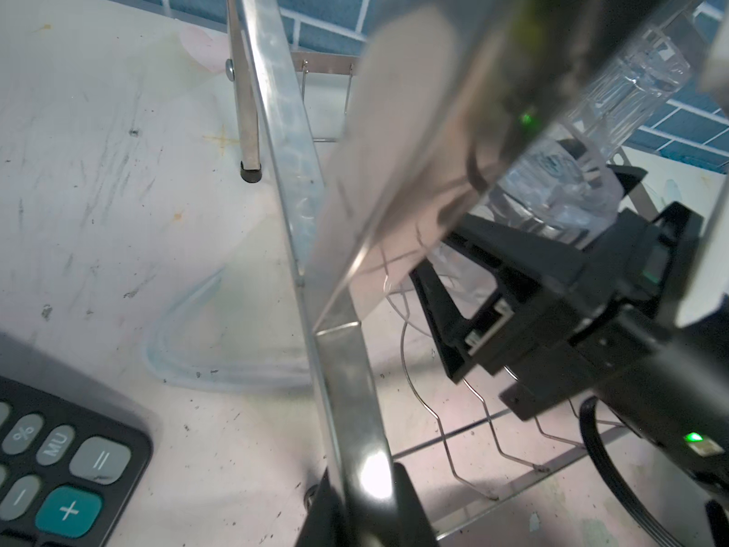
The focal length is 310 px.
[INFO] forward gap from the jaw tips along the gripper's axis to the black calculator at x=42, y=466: 3.8 centimetres
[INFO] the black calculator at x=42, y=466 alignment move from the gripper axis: 15.3 centimetres to the left / 4.4 centimetres down
